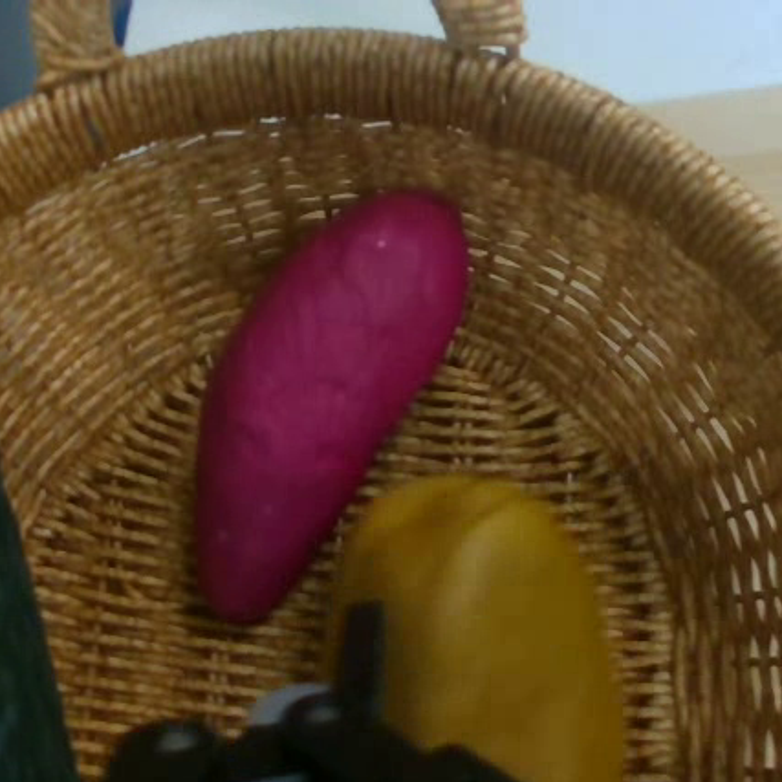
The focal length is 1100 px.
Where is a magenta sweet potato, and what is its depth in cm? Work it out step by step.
Location: (321, 403)
Edges: (196, 562), (436, 196)
Apparent size = √((436 - 196)² + (562 - 196)²) = 438 px
Real size ≈ 10.4 cm
Distance = focal length × real size / apparent size = 1100 × 10.4 / 438 = 26.1 cm
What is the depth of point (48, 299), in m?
0.29
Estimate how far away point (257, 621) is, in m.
0.28
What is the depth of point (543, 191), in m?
0.25
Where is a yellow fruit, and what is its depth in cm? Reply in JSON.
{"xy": [489, 632], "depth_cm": 21.7}
